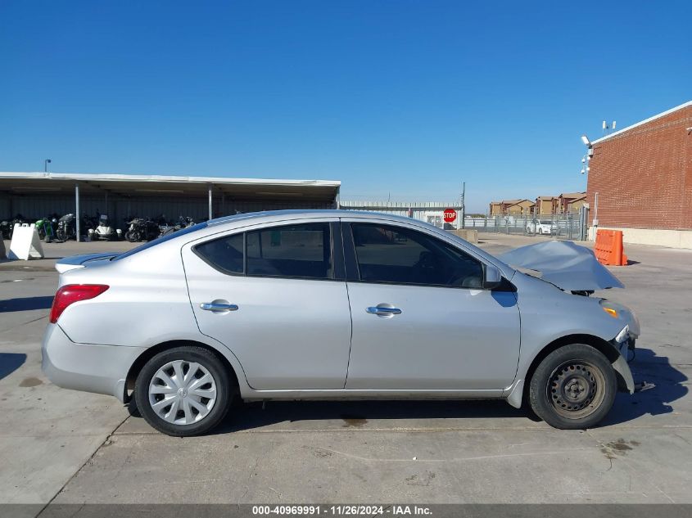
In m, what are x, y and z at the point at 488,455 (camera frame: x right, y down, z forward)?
(1.02, 1.41, 3.60)

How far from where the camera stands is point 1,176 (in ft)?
81.0

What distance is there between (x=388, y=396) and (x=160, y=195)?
32.0 metres

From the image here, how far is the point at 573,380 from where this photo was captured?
3928 millimetres

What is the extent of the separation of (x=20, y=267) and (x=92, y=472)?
48.3ft

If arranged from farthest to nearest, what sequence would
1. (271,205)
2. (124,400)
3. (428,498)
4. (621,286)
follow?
(271,205)
(621,286)
(124,400)
(428,498)

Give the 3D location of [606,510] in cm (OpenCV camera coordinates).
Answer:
(153, 148, 294)

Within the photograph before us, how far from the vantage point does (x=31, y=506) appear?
2895mm

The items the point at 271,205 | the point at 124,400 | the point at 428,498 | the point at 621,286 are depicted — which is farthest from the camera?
the point at 271,205

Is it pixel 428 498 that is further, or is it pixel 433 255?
pixel 433 255

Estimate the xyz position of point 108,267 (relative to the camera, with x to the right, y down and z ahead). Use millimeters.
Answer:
(-1799, 62, 3791)

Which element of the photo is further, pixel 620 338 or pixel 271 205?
pixel 271 205

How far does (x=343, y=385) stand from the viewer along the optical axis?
3795 mm

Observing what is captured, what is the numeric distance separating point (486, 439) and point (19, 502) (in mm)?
3137

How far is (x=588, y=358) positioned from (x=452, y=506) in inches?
66.9

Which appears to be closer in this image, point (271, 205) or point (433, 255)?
point (433, 255)

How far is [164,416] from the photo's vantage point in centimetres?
372

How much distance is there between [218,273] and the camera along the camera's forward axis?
3.75m

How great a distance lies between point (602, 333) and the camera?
12.8 ft

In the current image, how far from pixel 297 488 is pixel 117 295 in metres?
1.88

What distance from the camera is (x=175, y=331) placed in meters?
3.62

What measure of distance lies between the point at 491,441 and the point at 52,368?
3.32 metres

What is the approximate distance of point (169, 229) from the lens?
26.2 meters
